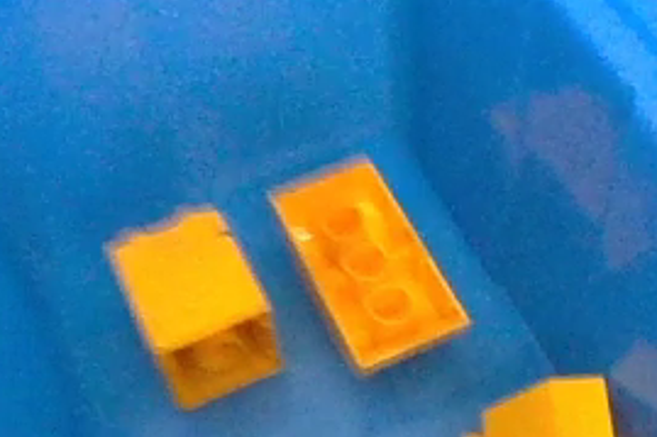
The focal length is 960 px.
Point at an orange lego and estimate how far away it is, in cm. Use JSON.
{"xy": [191, 289], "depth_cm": 25.2}
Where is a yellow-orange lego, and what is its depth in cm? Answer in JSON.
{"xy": [377, 281], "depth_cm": 25.8}
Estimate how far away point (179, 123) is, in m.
0.279
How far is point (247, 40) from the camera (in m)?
0.267
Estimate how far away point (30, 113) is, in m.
0.256
